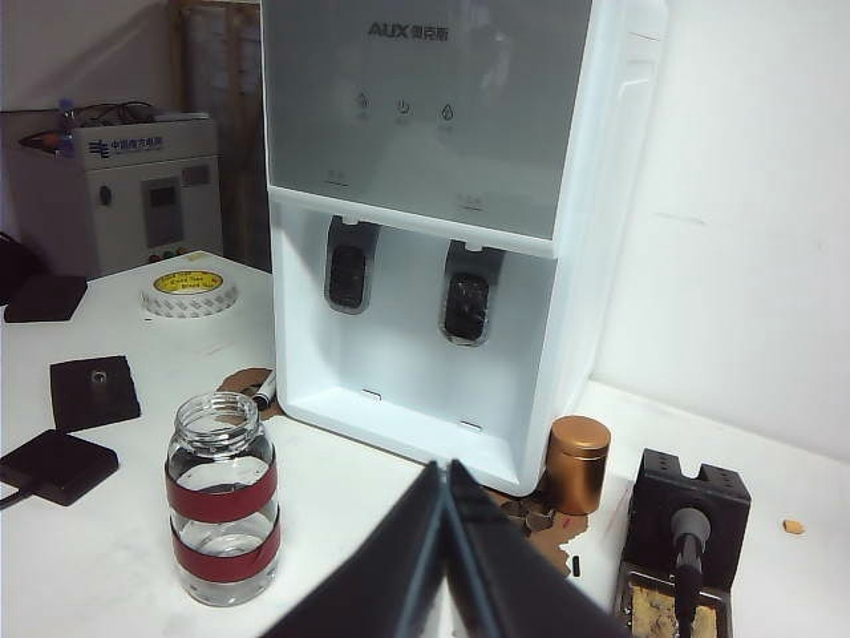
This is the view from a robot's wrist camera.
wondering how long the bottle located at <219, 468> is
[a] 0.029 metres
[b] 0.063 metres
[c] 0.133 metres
[c] 0.133 metres
